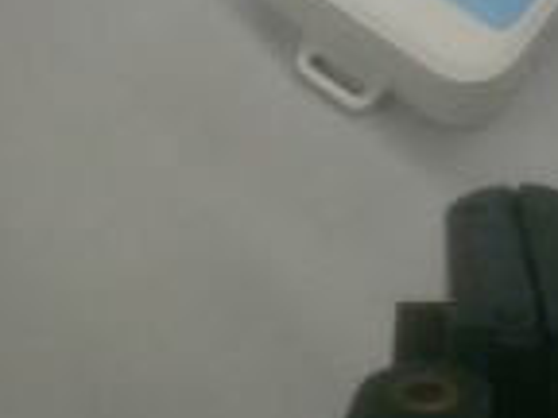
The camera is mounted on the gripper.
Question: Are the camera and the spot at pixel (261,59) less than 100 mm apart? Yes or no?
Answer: No

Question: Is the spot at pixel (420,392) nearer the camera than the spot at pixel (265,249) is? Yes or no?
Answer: Yes

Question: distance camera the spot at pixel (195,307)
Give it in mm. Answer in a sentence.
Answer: The scene depth at the spot at pixel (195,307) is 194 mm.

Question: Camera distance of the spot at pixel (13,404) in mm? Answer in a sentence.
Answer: In this image, the depth of the spot at pixel (13,404) is roughly 193 mm.

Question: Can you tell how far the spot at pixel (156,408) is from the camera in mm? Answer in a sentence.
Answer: The scene depth at the spot at pixel (156,408) is 189 mm.

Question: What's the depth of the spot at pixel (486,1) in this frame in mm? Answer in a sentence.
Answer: Relative to the camera, the spot at pixel (486,1) sits at a depth of 173 mm.

